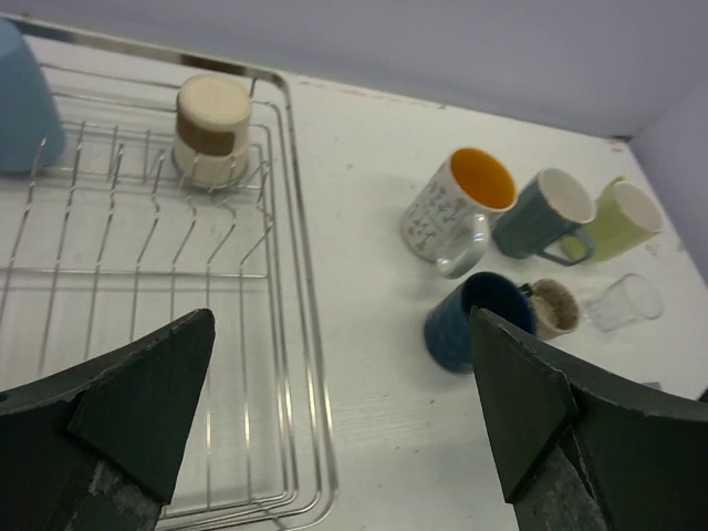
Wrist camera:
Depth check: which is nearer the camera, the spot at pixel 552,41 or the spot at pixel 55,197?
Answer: the spot at pixel 55,197
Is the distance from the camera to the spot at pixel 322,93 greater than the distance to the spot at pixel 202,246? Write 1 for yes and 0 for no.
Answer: 1
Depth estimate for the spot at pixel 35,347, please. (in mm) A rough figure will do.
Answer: 341 millimeters
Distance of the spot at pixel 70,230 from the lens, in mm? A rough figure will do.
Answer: 395 millimeters
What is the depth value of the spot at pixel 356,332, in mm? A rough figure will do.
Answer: 451 millimeters
